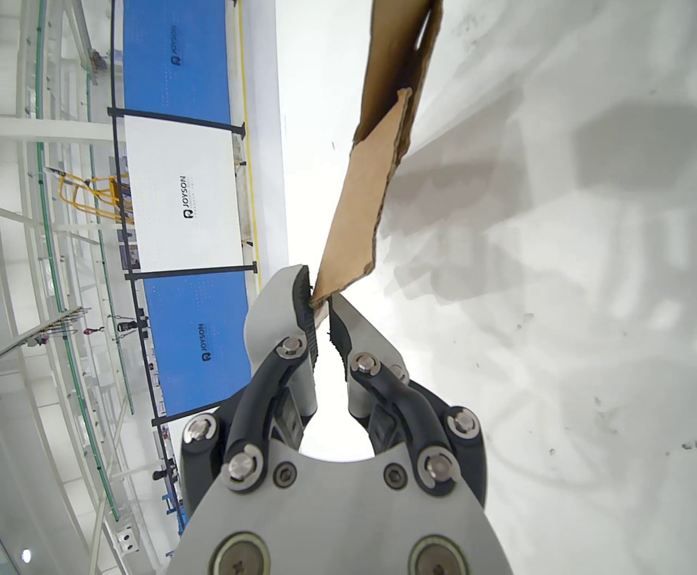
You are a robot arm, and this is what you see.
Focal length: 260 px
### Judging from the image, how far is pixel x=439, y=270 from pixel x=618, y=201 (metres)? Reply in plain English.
The 3D distance between pixel x=439, y=270 and pixel x=618, y=201 comes to 0.109 metres.

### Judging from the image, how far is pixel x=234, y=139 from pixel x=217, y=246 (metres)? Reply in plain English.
The 3D distance between pixel x=234, y=139 and pixel x=217, y=246 comes to 1.097 metres.

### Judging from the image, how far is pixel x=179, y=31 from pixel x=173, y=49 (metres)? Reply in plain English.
The 3D distance between pixel x=179, y=31 and pixel x=173, y=49 comes to 0.195 metres.

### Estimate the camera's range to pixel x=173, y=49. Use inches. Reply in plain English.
The distance from the camera to pixel x=173, y=49 is 85.9 inches.

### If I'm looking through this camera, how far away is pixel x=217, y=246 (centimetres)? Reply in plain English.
The range from the camera to pixel x=217, y=246 is 261.6 centimetres.

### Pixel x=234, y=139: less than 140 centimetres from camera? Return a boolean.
False

